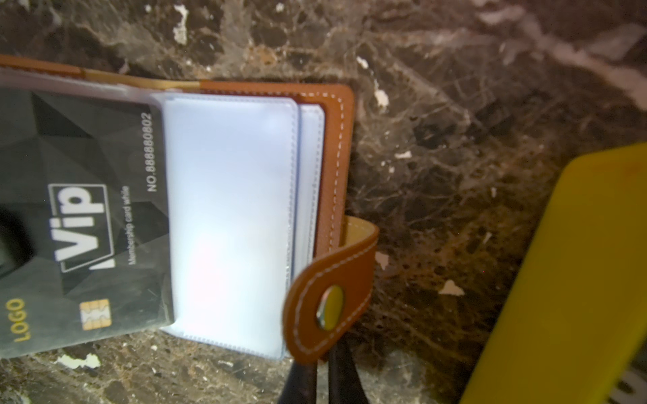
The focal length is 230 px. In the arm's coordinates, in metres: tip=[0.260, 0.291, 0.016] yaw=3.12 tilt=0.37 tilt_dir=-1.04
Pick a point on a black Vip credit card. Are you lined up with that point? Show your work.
Black Vip credit card: at (86, 260)
Spot straight below the gripper: (320, 331)
Offset right in the image ≈ -0.081 m
Offset up in the image ≈ 0.035 m
Image right, in the arm's axes = (cos(yaw), sin(yaw)) = (cos(3.12), sin(3.12)) = (-1.000, 0.022)
Image up, in the arm's axes = (-sin(yaw), cos(yaw)) = (-0.022, -1.000)
Move = offset right × image right + offset up × image up = -0.081 × (-1.000, 0.022) + 0.035 × (-0.022, -1.000) = (0.080, -0.037) m
Target = tip + move = (0.260, 0.291) + (0.080, -0.037) = (0.340, 0.254) m
Length of the move = √(0.080² + (-0.037)²) = 0.088 m
Lined up (within 0.02 m)? 0.088 ≥ 0.02, so no
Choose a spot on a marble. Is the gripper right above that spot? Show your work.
Marble: at (488, 97)
Spot straight below the gripper: (320, 331)
Offset right in the image ≈ 0.056 m
Offset up in the image ≈ 0.086 m
Image right, in the arm's axes = (cos(yaw), sin(yaw)) = (cos(3.12), sin(3.12)) = (-1.000, 0.022)
Image up, in the arm's axes = (-sin(yaw), cos(yaw)) = (-0.022, -1.000)
Move = offset right × image right + offset up × image up = 0.056 × (-1.000, 0.022) + 0.086 × (-0.022, -1.000) = (-0.058, -0.085) m
Target = tip + move = (0.260, 0.291) + (-0.058, -0.085) = (0.202, 0.206) m
Length of the move = √((-0.058)² + (-0.085)²) = 0.103 m
Lined up (within 0.02 m)? 0.103 ≥ 0.02, so no
